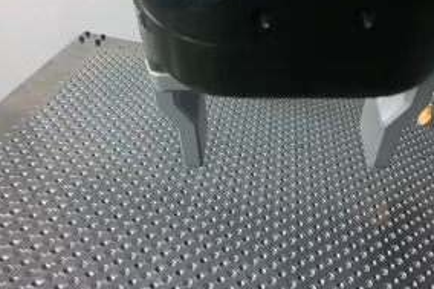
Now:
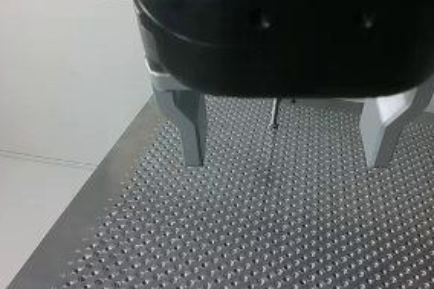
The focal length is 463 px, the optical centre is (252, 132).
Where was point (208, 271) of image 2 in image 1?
[87, 246]
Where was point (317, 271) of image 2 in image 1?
[222, 248]
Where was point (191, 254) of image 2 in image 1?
[69, 226]
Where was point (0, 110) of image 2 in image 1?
out of view
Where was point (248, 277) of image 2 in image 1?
[136, 254]
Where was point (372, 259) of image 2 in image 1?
[289, 235]
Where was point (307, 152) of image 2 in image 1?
[232, 119]
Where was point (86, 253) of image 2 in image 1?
out of view
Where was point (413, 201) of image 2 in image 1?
[343, 173]
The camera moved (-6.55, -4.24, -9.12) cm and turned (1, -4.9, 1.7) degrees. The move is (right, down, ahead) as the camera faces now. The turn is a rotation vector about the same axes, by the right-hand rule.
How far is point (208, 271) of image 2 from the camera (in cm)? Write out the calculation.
In image 1: (87, 246)
Lens distortion: small
Corrected for the turn = (87, 246) rotated by (-1, 4.9, -1.7) degrees = (133, 256)
Disparity in x = 133 - 208 = -75 px
Pixels from centre = 133 - 252 = -119 px
Depth = (focal length · move right - pixels from centre · move ahead) / disparity = (463 · (-6.55) - (-119) · (-9.12)) / (-75) = (-3032.65 - 1085.28) / (-75) = -4117.93 / (-75) = 54.9 cm
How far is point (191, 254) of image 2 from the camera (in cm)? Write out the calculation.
In image 1: (69, 226)
Lens distortion: small
Corrected for the turn = (69, 226) rotated by (-1, 4.9, -1.7) degrees = (116, 236)
Disparity in x = 116 - 191 = -75 px
Pixels from centre = 116 - 252 = -136 px
Depth = (focal length · move right - pixels from centre · move ahead) / disparity = (463 · (-6.55) - (-136) · (-9.12)) / (-75) = (-3032.65 - 1240.32) / (-75) = -4272.97 / (-75) = 57.0 cm
